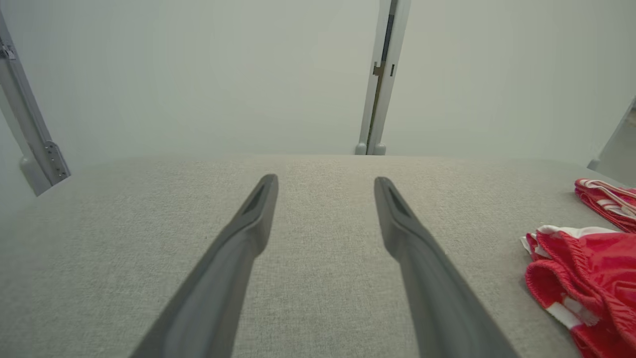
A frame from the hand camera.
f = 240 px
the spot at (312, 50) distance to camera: 691 mm
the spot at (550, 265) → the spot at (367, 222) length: 169 mm
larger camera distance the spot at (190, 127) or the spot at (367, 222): the spot at (190, 127)
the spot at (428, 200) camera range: 333 mm
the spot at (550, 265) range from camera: 203 mm
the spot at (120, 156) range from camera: 758 mm
